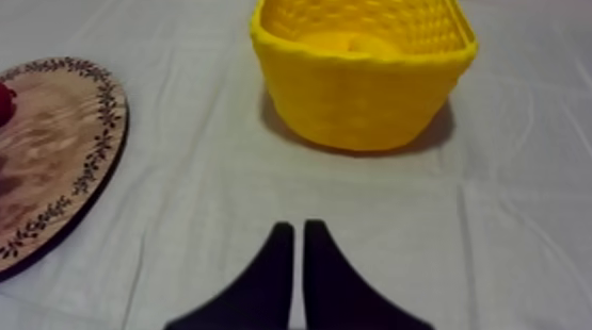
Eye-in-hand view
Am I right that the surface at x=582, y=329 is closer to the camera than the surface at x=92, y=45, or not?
yes
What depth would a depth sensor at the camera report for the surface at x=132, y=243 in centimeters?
It's about 29.3 centimetres away.
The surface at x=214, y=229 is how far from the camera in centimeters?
Maybe 30.4 centimetres.
